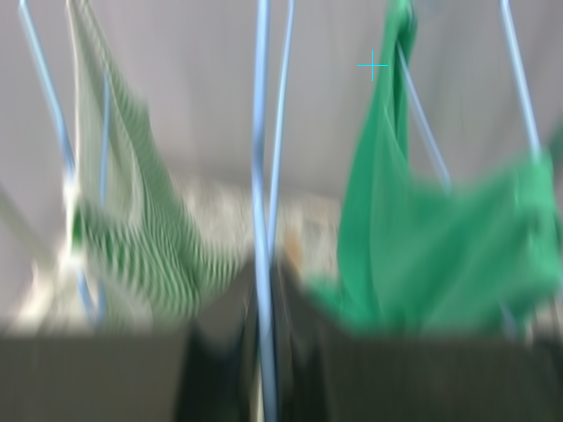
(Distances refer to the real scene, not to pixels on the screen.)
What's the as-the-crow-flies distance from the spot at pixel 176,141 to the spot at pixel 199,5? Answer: 267 mm
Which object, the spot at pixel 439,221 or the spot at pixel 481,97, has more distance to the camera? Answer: The spot at pixel 481,97
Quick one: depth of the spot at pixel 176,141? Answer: 719 mm
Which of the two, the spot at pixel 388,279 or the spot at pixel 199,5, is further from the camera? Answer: The spot at pixel 199,5
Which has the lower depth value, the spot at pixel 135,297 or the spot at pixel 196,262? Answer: The spot at pixel 135,297
